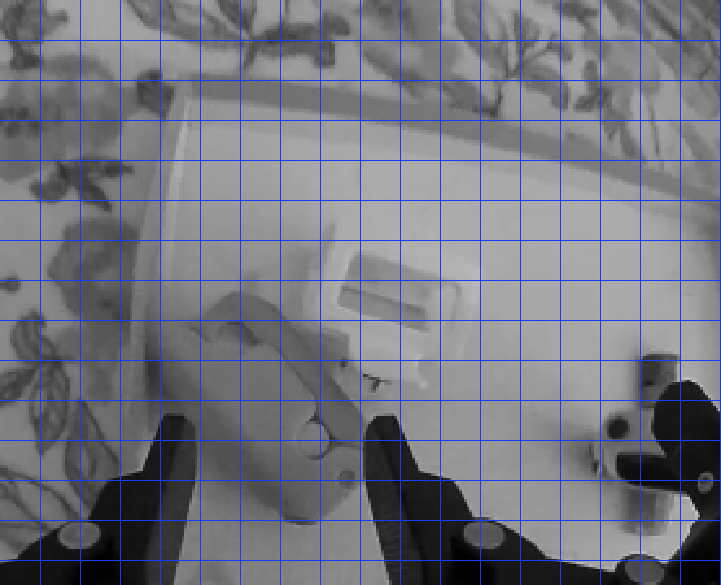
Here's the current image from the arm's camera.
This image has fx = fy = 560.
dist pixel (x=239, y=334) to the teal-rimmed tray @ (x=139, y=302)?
approx. 1.2 inches
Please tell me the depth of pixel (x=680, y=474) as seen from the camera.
approx. 4.8 inches
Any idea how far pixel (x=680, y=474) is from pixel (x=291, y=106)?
approx. 6.6 inches
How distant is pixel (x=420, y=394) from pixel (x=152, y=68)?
approx. 6.3 inches
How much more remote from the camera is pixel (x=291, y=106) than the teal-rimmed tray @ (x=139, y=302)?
approx. 1.7 inches
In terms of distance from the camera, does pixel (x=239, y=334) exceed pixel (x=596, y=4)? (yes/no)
no
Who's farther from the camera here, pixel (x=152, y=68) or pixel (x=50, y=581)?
pixel (x=152, y=68)
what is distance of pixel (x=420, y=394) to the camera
approx. 7.5 inches
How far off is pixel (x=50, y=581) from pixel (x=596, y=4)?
approx. 15.2 inches
